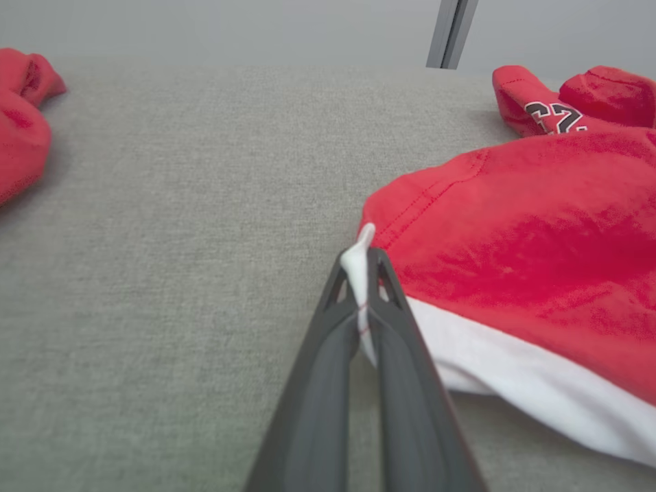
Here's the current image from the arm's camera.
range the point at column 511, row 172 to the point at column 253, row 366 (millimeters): 138
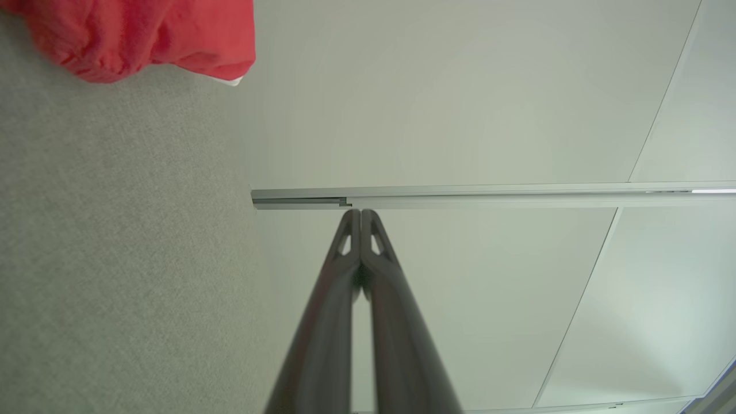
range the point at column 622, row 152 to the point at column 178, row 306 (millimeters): 901
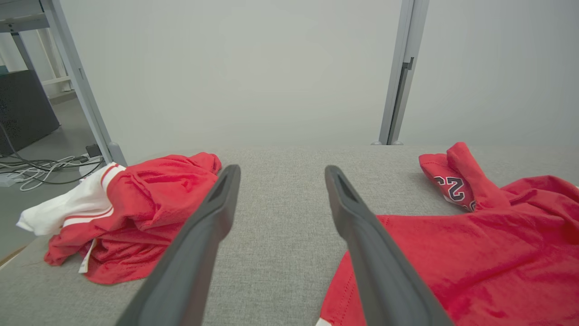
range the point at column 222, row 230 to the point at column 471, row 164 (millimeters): 292
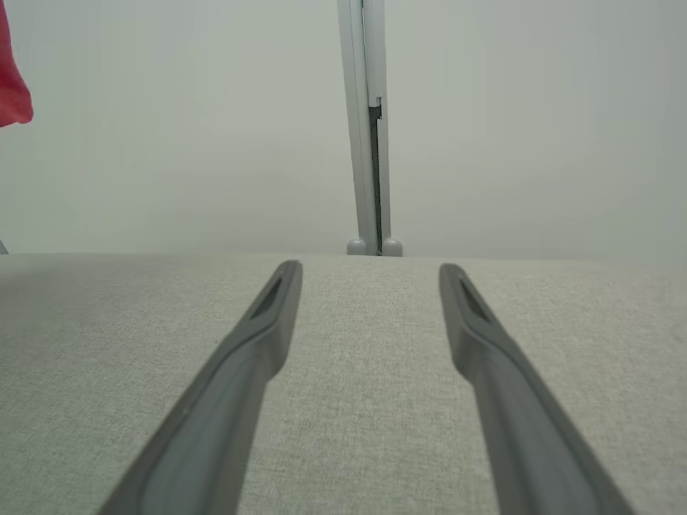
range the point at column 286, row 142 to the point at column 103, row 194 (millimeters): 450
